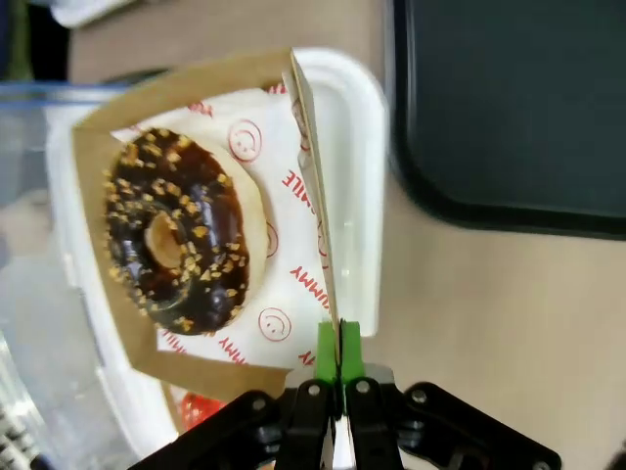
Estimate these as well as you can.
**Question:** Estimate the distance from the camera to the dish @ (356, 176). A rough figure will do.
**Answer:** 206 millimeters.

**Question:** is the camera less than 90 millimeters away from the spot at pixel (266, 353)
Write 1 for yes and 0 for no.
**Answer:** 0

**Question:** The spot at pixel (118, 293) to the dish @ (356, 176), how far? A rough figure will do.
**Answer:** Best guess: 150 millimeters.

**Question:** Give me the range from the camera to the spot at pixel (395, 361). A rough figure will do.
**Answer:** Close to 259 millimeters.

